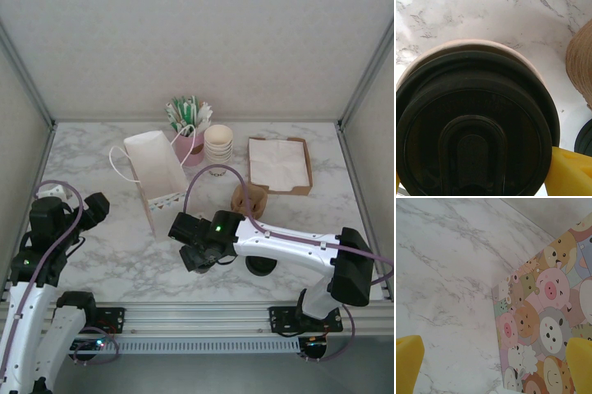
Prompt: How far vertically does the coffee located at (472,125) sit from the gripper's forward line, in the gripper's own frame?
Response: 2.3cm up

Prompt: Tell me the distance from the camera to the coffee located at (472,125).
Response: 7.8cm

